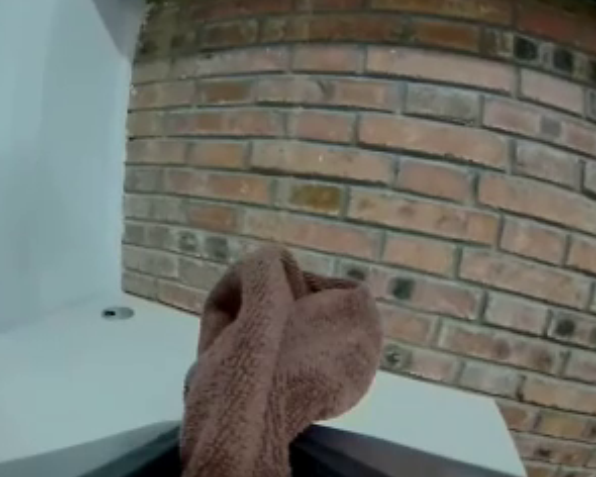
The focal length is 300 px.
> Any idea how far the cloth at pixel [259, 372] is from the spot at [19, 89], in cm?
64 centimeters.
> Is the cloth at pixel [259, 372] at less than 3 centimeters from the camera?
No.
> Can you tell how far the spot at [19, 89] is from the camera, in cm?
38 centimeters.
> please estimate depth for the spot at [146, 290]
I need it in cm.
63 centimeters.
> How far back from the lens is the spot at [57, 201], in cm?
48 centimeters.
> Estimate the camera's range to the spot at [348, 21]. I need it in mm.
487 millimeters.
